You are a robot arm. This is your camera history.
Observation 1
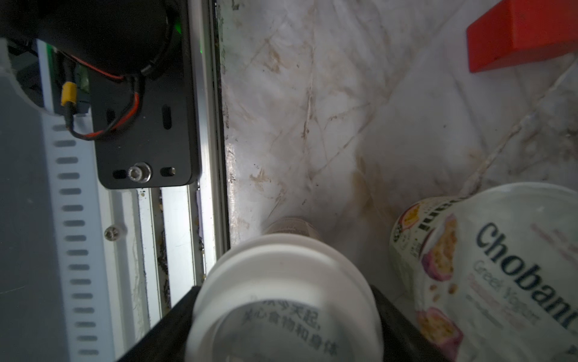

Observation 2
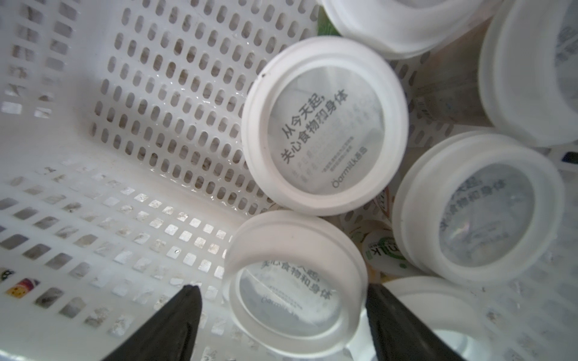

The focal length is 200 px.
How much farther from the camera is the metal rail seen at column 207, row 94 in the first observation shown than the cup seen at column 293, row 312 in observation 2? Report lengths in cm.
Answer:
4.8
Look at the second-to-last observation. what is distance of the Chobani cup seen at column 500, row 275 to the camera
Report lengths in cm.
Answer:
9.4
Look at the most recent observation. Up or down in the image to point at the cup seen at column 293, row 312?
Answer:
down
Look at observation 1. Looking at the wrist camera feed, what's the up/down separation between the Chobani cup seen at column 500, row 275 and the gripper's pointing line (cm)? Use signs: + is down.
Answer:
-0.9
